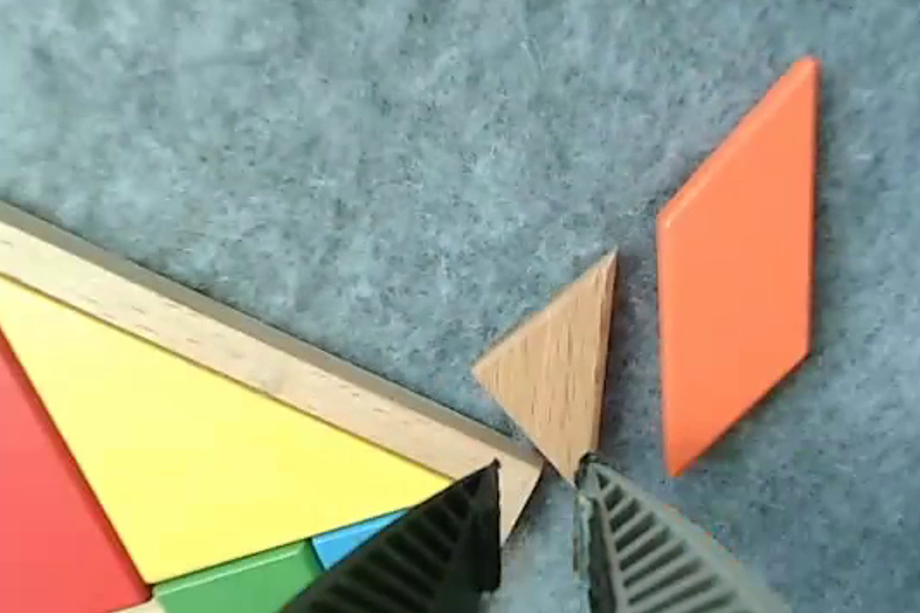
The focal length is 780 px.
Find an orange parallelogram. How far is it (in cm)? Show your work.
Position in the image: (736, 270)
Edges: (659, 263), (814, 267)
Span in the image = sqrt((814 - 659)^2 + (267 - 263)^2) = 155 px
Real span ≈ 2.6 cm
Depth = focal length * real span / span in the image = 780 * 2.6 / 155 = 13.1 cm
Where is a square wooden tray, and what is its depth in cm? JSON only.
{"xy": [254, 354], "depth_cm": 14.2}
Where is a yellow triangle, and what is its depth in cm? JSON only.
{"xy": [220, 453], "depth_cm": 14.8}
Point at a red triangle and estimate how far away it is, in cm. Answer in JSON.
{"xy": [45, 505], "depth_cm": 15.4}
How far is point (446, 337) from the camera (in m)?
0.148
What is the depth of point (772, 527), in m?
0.157
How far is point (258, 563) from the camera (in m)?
0.154
